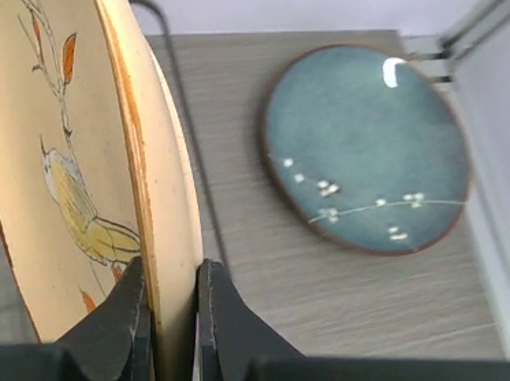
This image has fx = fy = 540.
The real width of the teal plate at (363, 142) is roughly 21 centimeters.
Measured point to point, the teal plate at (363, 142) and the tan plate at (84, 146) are 39 centimeters apart.
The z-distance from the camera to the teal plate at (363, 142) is 51 centimeters.
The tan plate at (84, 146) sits 18 centimeters from the camera.
